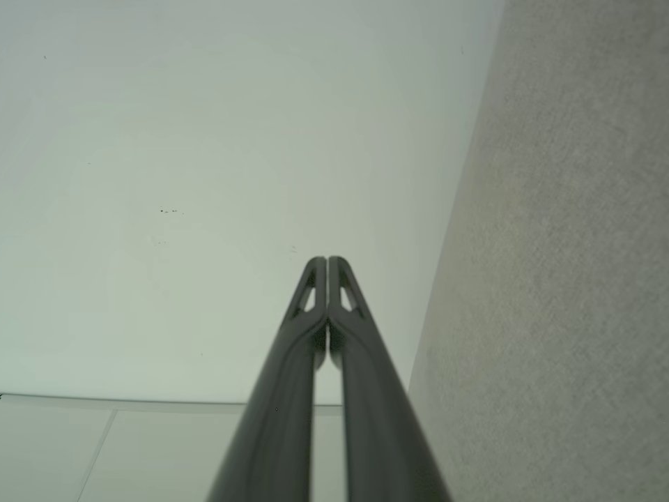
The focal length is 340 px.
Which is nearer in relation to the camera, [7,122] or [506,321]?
[506,321]

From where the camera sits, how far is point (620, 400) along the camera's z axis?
0.168m

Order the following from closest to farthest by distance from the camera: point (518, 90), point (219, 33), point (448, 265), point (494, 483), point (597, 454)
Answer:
point (597, 454) < point (518, 90) < point (494, 483) < point (448, 265) < point (219, 33)

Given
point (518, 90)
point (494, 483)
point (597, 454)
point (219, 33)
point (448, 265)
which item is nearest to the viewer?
point (597, 454)

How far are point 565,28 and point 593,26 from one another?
0.090ft

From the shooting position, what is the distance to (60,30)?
1.577 ft

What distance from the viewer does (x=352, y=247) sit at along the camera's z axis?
71.9 centimetres

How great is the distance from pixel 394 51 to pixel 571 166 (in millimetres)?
394

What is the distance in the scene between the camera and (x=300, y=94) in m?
0.540

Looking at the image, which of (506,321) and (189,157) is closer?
(506,321)

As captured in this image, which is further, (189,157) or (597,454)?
(189,157)

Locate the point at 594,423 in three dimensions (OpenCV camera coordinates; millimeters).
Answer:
(143, 95, 184)

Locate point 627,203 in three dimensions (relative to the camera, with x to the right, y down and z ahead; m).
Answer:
(0.141, -0.023, 0.163)

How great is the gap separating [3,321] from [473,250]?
1.209 metres

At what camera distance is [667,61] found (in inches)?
5.54

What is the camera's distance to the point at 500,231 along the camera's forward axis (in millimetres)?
284

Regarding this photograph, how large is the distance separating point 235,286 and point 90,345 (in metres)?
0.516

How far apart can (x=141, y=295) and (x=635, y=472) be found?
0.896 meters

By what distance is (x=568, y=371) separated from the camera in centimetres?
20.5

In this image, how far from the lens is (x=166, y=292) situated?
80.4 centimetres

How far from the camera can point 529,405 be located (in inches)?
9.52

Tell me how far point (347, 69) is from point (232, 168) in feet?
0.865

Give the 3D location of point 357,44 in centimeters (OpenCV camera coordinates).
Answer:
(3.4, -30.6, 49.7)
